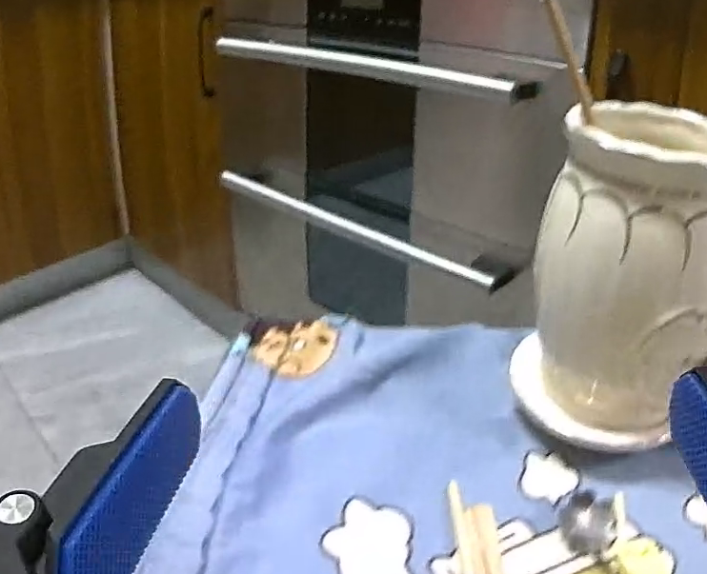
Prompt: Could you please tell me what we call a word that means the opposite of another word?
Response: An antonym

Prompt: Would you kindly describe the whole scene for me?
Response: A light blue cloth with white shapes and a cartoon face covers a surface, and a cream ceramic jar with a thin stick in it stands on the right. Some pale sticks and a small shiny grey item are near the bottom edge. Behind them are wooden cabinets, a silver and black appliance with two long handles, and a grey floor.

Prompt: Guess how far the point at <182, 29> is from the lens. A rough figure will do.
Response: 0.93 m from the camera.

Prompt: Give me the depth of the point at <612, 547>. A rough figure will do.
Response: 0.21 m.

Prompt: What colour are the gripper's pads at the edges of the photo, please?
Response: Dark blue

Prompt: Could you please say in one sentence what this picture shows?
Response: A robot's or hand-held gripper's view of a table covered with a patterned cloth, with a ceramic jar standing on it in a kitchen.

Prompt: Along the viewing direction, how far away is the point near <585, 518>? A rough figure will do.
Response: Looks like 0.22 m.

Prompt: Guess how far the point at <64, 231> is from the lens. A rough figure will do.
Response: 1.25 m from the camera.

